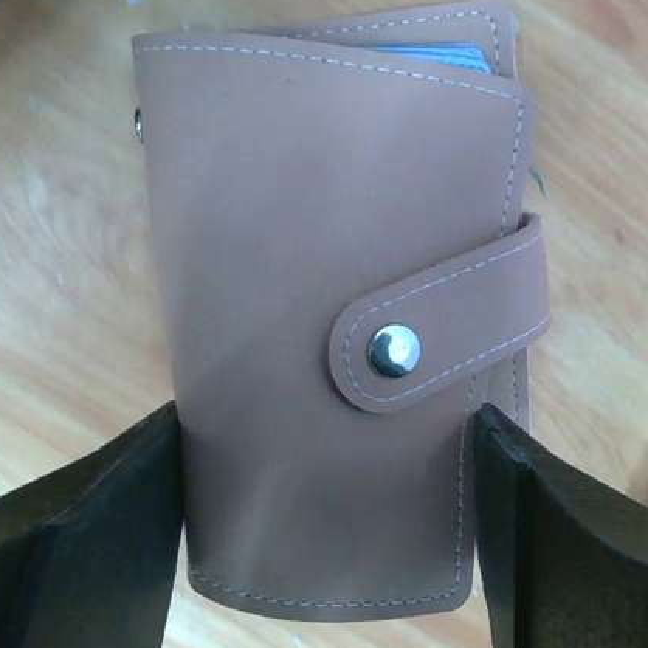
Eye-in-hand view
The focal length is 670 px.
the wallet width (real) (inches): 3
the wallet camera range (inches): 5
